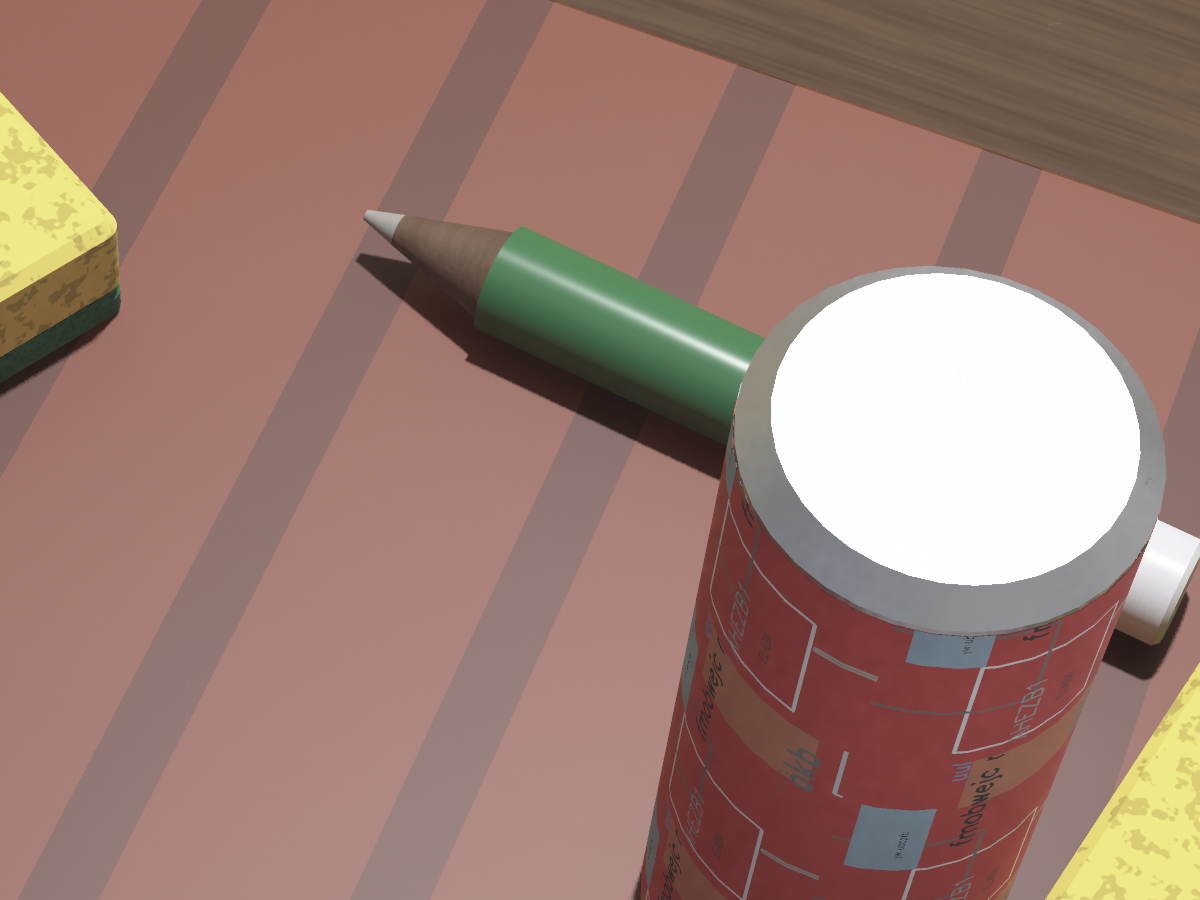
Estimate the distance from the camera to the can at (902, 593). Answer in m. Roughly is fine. 0.43 m.
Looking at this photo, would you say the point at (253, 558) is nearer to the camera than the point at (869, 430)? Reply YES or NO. NO.
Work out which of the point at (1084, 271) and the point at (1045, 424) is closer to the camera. The point at (1045, 424).
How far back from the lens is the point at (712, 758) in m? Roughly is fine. 0.48 m.
